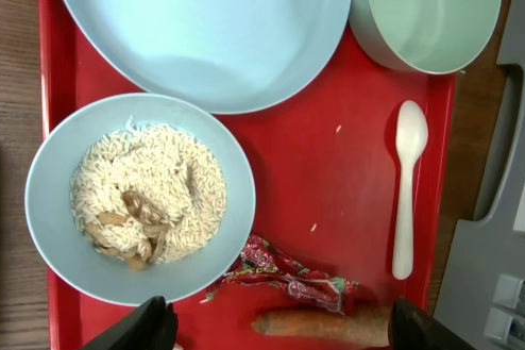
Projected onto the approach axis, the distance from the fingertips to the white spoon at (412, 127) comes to 21.7 cm.
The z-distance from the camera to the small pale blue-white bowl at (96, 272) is 20.1 cm.
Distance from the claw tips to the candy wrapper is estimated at 17.2 cm.
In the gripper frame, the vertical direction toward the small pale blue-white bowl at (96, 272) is down.
